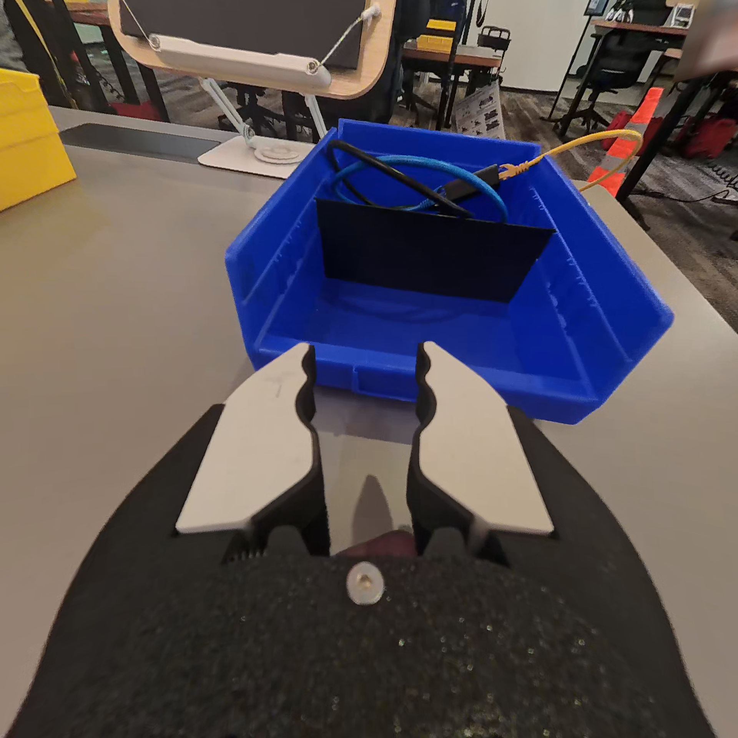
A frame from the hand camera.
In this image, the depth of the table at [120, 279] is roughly 0.289 m.
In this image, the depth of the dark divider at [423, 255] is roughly 0.273 m.
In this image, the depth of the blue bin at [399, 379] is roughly 0.181 m.
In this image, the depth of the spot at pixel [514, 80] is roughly 4.979 m.
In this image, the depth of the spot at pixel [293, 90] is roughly 0.379 m.
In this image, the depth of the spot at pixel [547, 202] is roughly 0.270 m.
